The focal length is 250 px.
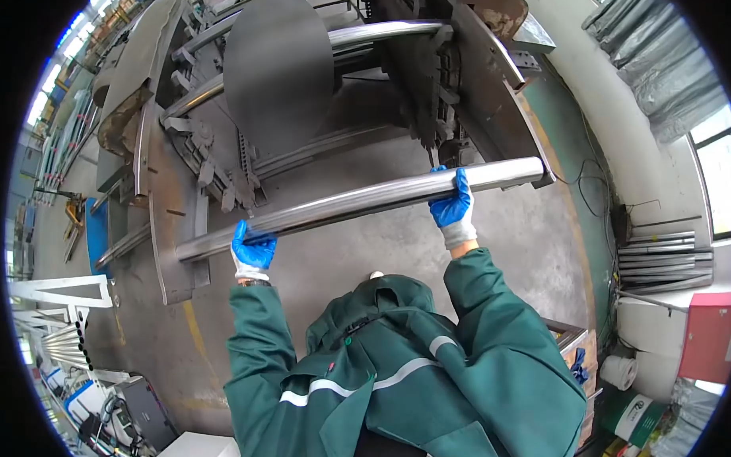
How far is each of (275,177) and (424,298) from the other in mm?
1231

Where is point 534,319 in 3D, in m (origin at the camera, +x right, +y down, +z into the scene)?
(0.213, 0.114, 0.240)

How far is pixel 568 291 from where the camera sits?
1.298 meters

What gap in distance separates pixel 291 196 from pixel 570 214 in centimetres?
202.0

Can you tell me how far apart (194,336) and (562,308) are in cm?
266.2

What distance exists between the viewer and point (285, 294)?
131.5 cm

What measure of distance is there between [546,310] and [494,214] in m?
0.816

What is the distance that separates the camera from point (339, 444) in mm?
162

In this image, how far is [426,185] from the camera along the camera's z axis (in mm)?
465

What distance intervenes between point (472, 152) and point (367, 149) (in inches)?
24.59

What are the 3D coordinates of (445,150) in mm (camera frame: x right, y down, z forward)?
(374, -373, 1072)

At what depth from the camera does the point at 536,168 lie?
0.442m

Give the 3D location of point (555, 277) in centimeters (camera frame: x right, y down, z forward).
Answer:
(134.2, 33.4, 132.0)

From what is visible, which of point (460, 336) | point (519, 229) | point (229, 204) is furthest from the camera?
point (519, 229)

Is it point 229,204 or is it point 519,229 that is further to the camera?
point 519,229

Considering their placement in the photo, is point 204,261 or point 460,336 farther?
point 204,261

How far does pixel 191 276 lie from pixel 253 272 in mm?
290

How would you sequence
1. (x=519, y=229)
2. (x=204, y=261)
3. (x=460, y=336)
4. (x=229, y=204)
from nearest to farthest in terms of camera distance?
(x=460, y=336) < (x=204, y=261) < (x=229, y=204) < (x=519, y=229)

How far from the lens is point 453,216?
45.5cm

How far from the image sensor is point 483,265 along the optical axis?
1.342ft

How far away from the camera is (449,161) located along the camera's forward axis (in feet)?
3.552

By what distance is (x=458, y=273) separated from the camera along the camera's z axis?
1.411ft
